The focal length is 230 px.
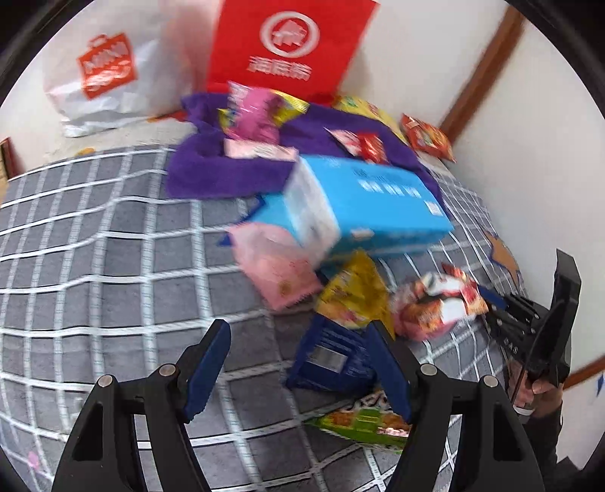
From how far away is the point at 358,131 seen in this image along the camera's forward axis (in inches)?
14.66

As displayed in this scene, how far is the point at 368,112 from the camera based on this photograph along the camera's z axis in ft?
1.297

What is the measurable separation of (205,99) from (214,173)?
0.606ft

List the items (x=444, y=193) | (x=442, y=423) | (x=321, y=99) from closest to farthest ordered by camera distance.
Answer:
(x=442, y=423)
(x=321, y=99)
(x=444, y=193)

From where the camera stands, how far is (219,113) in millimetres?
228

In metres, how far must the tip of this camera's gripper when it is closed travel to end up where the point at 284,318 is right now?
0.032

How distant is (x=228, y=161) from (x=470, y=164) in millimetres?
726

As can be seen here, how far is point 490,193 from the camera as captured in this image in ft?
1.605

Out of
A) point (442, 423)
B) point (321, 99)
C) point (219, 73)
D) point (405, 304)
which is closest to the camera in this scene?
point (442, 423)

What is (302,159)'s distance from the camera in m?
0.184

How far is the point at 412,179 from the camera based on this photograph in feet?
0.731

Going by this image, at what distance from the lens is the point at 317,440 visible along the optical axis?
0.120 meters

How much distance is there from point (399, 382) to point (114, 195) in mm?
256

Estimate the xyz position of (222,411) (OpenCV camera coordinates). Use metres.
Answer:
(-0.046, 0.090, 0.114)

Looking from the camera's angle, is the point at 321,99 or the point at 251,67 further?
the point at 321,99

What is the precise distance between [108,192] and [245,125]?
163 millimetres

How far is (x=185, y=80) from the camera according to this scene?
0.245 m

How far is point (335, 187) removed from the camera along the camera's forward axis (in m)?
0.168

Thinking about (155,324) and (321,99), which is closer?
(155,324)

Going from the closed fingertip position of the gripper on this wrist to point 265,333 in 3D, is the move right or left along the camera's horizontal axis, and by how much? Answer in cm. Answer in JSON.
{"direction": "left", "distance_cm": 2.2}

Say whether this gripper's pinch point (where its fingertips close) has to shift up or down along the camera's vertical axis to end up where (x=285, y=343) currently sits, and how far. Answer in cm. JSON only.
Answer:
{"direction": "down", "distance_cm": 2.0}

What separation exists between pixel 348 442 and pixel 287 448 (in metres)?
0.044

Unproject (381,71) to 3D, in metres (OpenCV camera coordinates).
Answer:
(0.199, -0.457, 0.388)

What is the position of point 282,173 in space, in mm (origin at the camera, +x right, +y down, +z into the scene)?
(-15, -83, 204)

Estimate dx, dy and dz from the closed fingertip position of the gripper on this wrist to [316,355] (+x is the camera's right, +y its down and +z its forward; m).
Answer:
(0.011, 0.021, 0.002)

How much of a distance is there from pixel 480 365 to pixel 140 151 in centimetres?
46.2

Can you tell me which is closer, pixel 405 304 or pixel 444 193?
pixel 405 304
